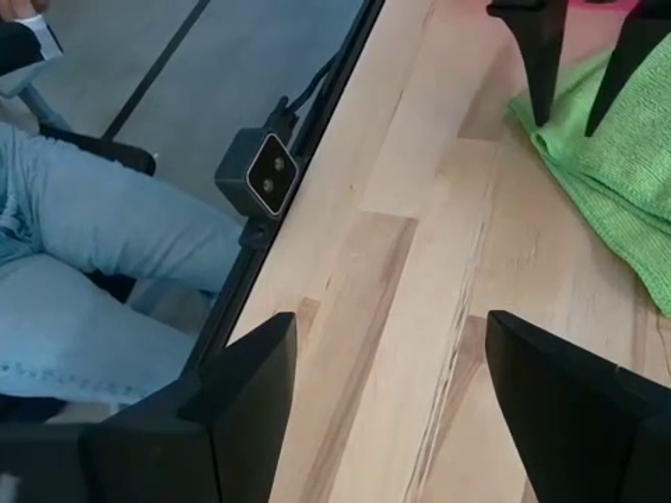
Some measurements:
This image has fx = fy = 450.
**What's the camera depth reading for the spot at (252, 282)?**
30.0 cm

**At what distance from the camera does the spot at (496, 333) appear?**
9.7 cm

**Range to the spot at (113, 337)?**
53.6 cm

